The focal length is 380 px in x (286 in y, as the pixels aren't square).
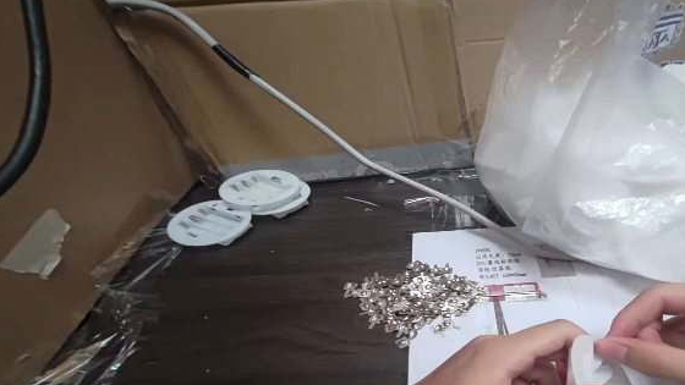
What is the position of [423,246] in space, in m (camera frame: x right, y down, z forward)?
(0.063, 0.055, 0.329)

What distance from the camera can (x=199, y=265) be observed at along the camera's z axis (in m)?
0.389

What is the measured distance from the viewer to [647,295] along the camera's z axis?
0.137 m

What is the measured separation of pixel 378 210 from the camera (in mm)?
393

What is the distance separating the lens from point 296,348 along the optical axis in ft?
0.869

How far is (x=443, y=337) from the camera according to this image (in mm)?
235

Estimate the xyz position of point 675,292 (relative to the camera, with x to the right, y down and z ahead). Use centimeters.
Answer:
(14.0, 5.0, 12.7)

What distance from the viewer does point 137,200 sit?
42.7cm

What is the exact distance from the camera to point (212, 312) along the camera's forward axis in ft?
1.058

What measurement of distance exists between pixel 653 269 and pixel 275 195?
1.115ft

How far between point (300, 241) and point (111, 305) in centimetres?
15.2

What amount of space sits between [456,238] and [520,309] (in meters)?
0.108

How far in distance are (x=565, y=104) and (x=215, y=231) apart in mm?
321

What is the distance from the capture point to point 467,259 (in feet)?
0.980

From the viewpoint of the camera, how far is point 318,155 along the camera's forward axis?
45.3 centimetres

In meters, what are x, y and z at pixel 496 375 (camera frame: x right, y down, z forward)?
(0.059, 0.100, 0.137)
